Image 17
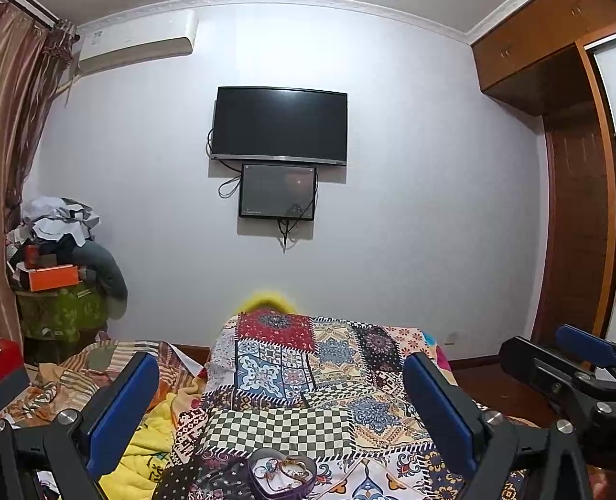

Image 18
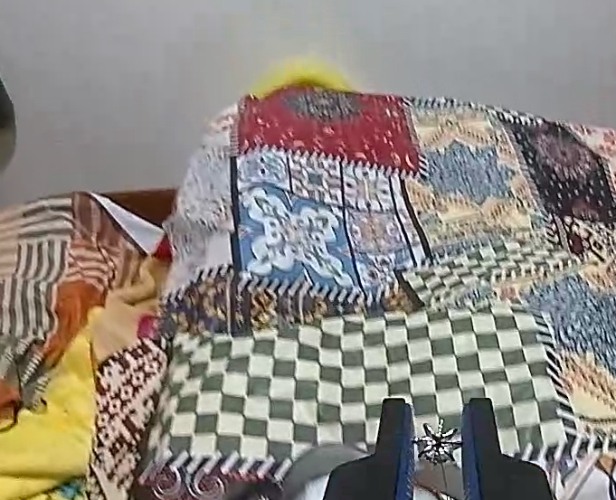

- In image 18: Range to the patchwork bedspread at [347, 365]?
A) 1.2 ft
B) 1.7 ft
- A
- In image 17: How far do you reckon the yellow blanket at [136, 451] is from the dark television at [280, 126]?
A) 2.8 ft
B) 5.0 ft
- B
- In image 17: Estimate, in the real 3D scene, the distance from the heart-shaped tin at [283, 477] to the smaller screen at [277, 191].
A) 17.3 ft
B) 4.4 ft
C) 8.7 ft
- B
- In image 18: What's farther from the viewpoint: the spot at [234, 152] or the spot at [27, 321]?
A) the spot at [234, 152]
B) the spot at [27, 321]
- B
